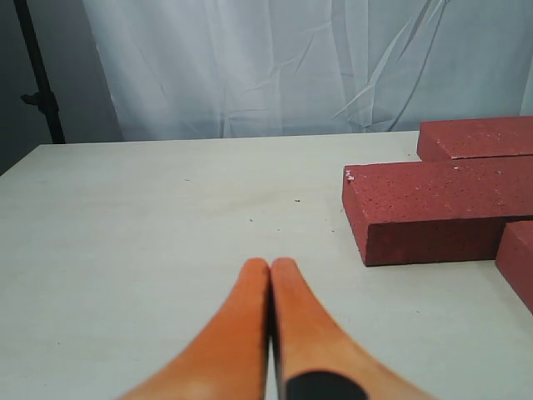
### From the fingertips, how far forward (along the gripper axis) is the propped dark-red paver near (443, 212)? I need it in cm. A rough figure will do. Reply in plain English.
The approach-axis offset between the TCP and the propped dark-red paver near (443, 212) is 25 centimetres.

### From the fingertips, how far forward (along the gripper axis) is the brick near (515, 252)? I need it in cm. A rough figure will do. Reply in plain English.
The approach-axis offset between the TCP and the brick near (515, 252) is 22 centimetres.

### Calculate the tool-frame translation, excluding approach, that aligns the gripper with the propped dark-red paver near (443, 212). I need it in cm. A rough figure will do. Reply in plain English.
To center the propped dark-red paver near (443, 212) on the tool axis, the gripper moves 17 centimetres right and 9 centimetres down.

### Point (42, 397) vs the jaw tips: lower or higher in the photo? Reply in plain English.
Point (42, 397) is lower in the photo.

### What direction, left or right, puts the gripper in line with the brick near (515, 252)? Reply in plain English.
In the photo, the brick near (515, 252) is found to the right of the gripper.

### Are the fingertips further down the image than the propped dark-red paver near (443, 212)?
Yes.

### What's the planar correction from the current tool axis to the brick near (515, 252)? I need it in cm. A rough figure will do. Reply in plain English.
The sideways and vertical offset from the gripper's axis to the brick near (515, 252) is 22 centimetres right and 11 centimetres down.

